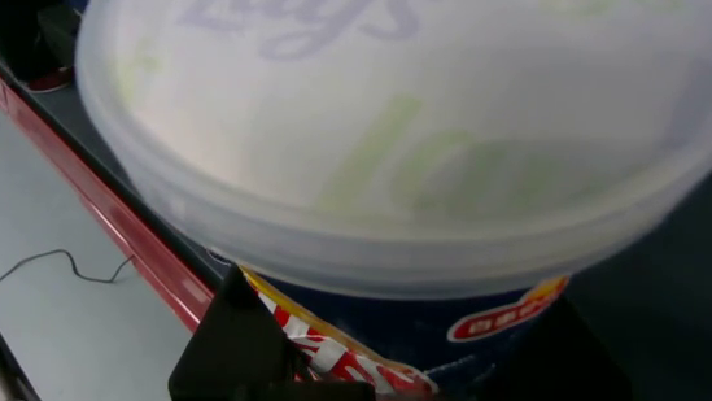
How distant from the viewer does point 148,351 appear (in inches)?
45.61

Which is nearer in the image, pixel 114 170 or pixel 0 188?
pixel 114 170

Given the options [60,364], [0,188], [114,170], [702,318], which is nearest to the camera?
[702,318]

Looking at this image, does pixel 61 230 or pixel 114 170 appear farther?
pixel 61 230

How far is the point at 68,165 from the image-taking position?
39.3 cm

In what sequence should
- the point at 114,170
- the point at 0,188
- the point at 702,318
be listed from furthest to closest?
the point at 0,188
the point at 114,170
the point at 702,318

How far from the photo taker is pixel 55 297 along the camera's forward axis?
1.309 m

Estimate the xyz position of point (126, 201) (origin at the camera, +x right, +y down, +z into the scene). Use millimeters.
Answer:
(-185, 1, 335)

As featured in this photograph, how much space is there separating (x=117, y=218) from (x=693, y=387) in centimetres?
39.2

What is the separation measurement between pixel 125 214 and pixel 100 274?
119.3cm

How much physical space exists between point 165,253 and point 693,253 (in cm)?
34.6

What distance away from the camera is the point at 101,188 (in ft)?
1.161

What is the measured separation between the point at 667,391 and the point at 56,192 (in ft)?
6.055

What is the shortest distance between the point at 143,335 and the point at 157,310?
75 millimetres

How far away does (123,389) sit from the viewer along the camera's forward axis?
3.658 ft

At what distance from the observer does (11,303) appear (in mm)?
1322

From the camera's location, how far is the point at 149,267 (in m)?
0.318

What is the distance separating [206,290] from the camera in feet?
0.920

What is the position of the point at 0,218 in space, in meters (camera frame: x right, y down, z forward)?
(-1.319, 0.068, 1.520)

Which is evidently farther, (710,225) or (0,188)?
(0,188)

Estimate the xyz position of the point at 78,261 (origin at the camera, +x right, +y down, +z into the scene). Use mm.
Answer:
(-917, 202, 1366)

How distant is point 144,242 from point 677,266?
358mm

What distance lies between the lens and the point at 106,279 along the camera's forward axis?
130.8cm
